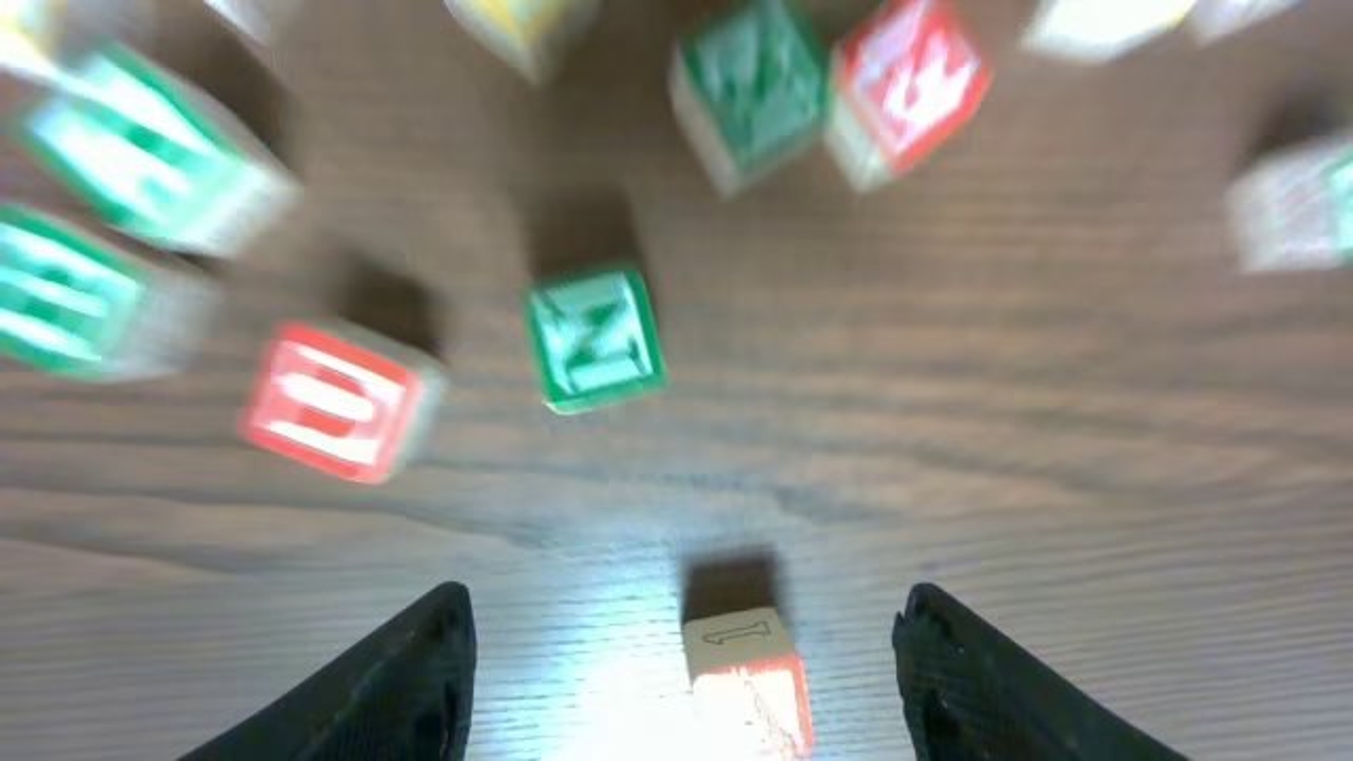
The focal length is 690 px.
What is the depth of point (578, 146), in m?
0.189
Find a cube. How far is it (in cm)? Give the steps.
Pixel: (588, 313)
Edges: (580, 278), (610, 401)
Size in pixels = sqrt((610 - 580)^2 + (401 - 278)^2) = 127 px
Real size: about 3.0 cm
Depth = focal length * real size / size in pixels = 690 * 3.0 / 127 = 16.3 cm
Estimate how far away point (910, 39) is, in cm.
16.5
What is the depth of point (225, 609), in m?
0.194
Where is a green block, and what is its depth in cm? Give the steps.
Pixel: (72, 288)
Edges: (25, 360), (80, 234)
Size in pixels = sqrt((80 - 25)^2 + (360 - 234)^2) = 137 px
Real size: about 3.1 cm
Depth = focal length * real size / size in pixels = 690 * 3.1 / 137 = 15.6 cm
